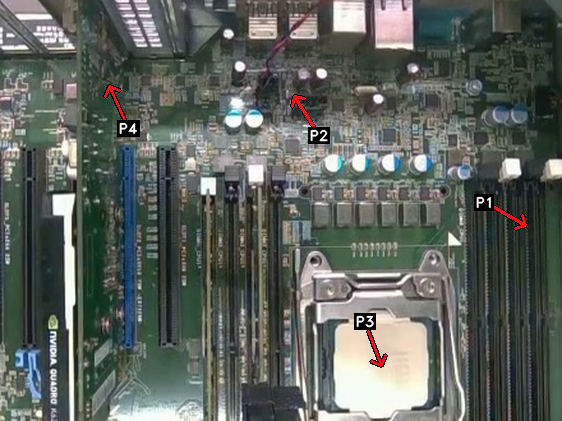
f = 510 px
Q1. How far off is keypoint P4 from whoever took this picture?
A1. 19.4 centimetres.

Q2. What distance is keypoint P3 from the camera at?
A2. 23.3 centimetres.

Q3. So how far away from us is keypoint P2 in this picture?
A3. 23.7 centimetres.

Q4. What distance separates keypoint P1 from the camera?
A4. 24.9 centimetres.

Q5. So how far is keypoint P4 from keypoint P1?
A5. 19.9 centimetres.

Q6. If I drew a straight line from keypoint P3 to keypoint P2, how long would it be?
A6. 13.0 centimetres.

